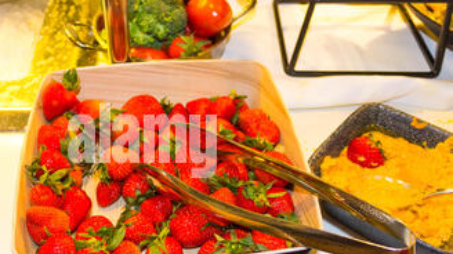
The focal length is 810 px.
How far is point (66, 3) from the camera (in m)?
1.040
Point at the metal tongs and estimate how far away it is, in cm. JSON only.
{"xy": [300, 229], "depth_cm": 65.1}
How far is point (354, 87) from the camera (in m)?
0.892
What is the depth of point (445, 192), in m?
0.745
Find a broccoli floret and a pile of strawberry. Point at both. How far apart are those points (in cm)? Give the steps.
Broccoli floret: at (153, 8), depth ~ 91.4 cm
Pile of strawberry: at (140, 195), depth ~ 74.5 cm
Difference in the image plane ~ 20.2 cm
Depth difference = 91.4 - 74.5 = 16.9 cm
Straight-line distance = sqrt(difference in the image plane**2 + depth difference**2) = sqrt(20.2**2 + 16.9**2) = 26.3 cm
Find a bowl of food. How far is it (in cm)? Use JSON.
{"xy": [129, 203], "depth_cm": 74.9}
